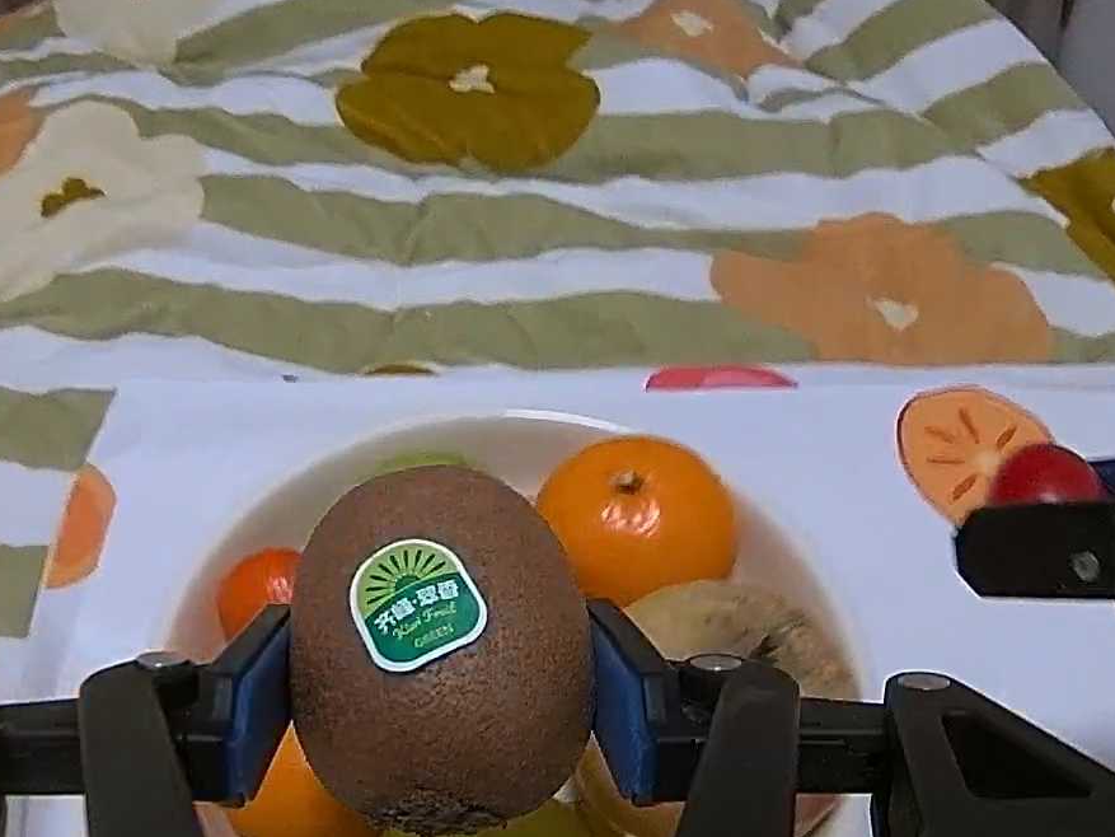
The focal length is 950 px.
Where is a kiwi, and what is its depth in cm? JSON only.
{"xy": [439, 604], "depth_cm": 12.9}
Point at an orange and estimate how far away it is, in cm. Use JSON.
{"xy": [643, 518], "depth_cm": 25.7}
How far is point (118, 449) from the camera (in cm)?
35.6
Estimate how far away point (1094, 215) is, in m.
0.784
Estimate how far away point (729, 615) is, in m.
0.217
